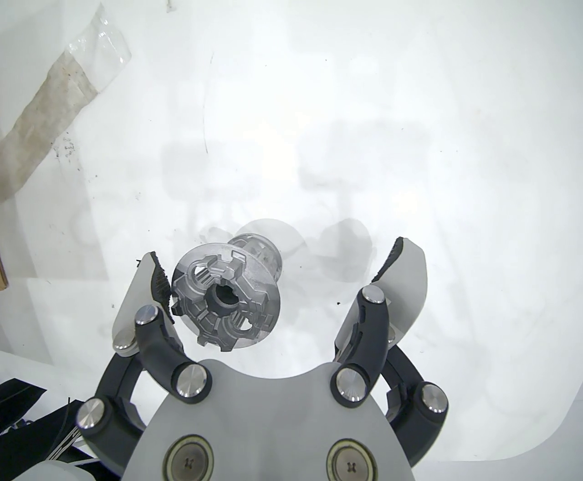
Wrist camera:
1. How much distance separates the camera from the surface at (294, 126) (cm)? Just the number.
14
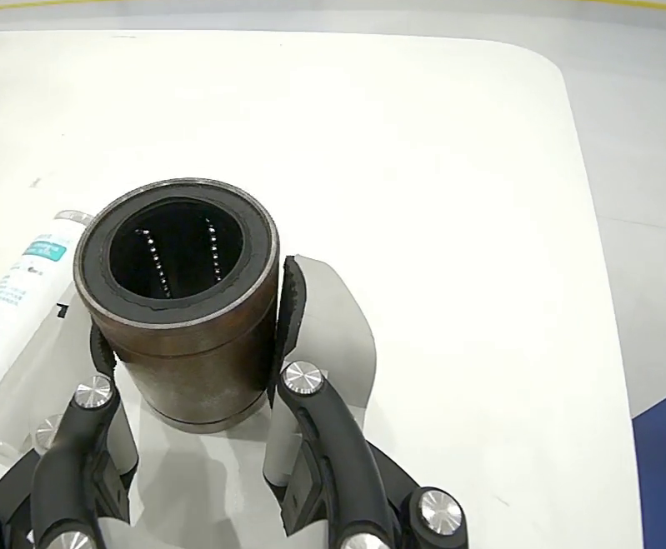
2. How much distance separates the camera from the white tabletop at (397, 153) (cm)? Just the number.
24
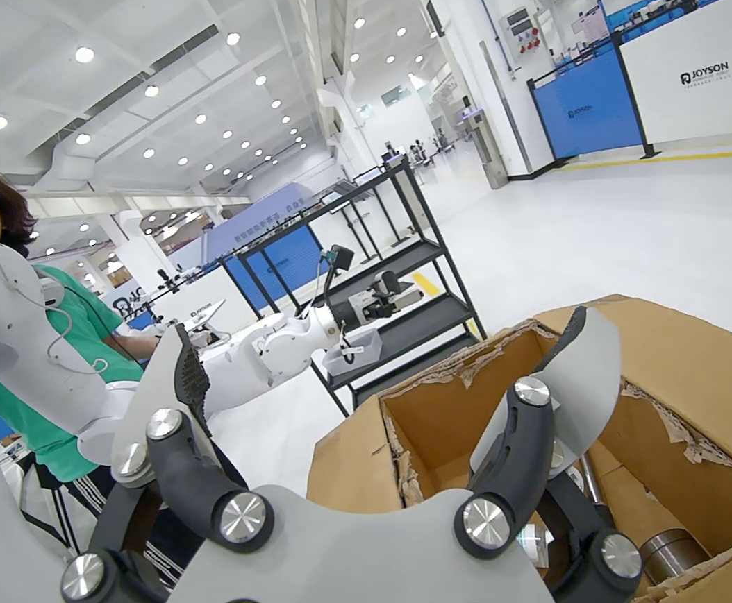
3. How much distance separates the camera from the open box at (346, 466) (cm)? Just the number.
38
